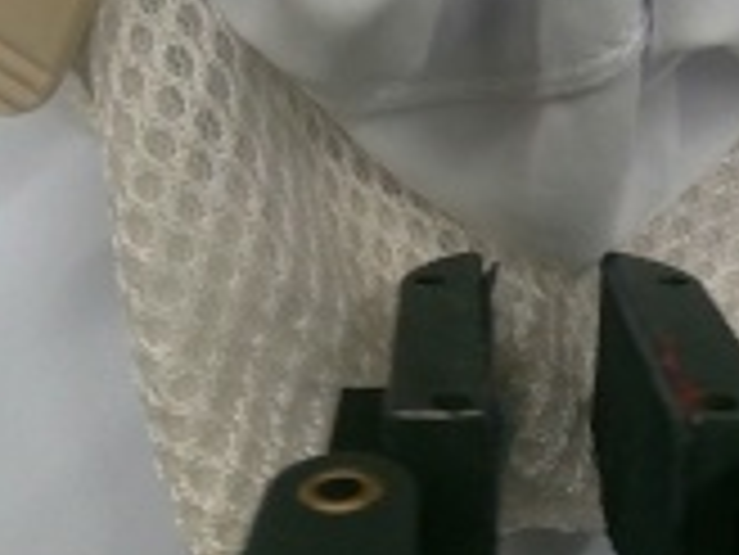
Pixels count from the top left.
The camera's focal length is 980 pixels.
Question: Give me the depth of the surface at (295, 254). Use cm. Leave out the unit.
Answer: 9.4

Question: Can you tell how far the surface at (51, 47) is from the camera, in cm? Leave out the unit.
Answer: 9.2

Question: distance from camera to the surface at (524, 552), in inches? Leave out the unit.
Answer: 4.0

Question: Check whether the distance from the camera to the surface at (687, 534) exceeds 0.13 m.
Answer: No.

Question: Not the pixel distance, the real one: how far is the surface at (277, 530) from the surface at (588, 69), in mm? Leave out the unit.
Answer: 51

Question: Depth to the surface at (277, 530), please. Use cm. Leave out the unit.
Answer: 6.3

